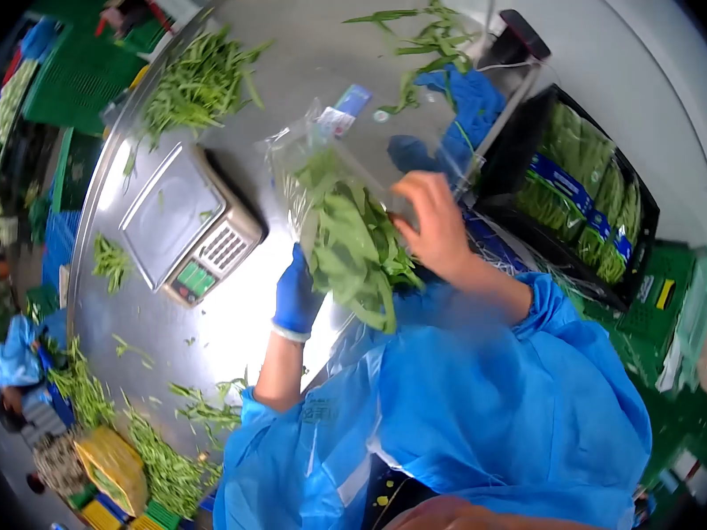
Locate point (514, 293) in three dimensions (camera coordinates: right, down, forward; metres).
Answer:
(0.223, 0.038, 0.328)

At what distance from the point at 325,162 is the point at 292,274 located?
0.218 meters

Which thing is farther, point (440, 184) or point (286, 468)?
point (440, 184)

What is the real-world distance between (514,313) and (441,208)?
179 millimetres

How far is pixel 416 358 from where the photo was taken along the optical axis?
262 millimetres

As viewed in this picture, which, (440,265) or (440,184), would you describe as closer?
(440,184)

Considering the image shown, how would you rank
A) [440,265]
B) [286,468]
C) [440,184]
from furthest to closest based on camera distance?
[440,265] → [440,184] → [286,468]

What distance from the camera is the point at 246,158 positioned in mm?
640

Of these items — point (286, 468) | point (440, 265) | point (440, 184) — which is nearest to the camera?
point (286, 468)

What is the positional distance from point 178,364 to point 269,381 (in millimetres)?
652

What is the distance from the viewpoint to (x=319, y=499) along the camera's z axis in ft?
0.468

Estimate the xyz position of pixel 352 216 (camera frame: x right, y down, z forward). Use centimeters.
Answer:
(-0.2, -5.5, 30.4)

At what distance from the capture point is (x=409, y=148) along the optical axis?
0.590m

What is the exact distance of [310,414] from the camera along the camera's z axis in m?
0.259

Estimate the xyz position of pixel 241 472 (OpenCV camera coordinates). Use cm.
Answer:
(-11.6, 21.3, 20.1)

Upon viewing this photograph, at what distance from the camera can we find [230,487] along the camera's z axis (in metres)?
0.183

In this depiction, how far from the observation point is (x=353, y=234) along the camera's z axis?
306 millimetres

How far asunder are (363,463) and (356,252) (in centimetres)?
21.8

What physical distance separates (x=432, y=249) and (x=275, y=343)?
256 mm

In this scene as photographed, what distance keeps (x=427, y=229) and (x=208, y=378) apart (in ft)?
2.817

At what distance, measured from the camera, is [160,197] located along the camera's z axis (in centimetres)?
57.5

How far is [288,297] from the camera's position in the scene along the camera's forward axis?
1.251 feet
